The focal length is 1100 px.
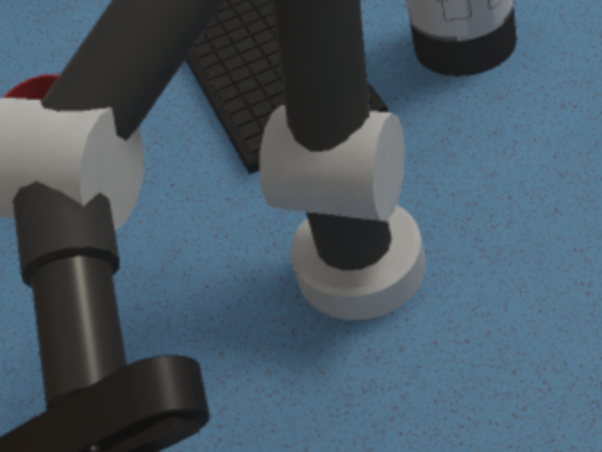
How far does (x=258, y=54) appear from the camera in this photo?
3.354 feet

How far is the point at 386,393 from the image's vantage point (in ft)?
2.544

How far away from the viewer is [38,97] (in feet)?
3.212

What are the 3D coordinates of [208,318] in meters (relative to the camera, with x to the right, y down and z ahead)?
(-0.071, 0.070, 0.847)

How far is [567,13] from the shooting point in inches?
39.39

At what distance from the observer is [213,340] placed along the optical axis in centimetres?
83.2

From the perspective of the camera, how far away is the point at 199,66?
1.032 meters

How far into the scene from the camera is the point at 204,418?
53.3 centimetres

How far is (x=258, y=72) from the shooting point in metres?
1.005

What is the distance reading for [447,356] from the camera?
0.787 metres

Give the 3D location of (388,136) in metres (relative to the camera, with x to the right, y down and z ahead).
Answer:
(0.057, -0.059, 0.742)
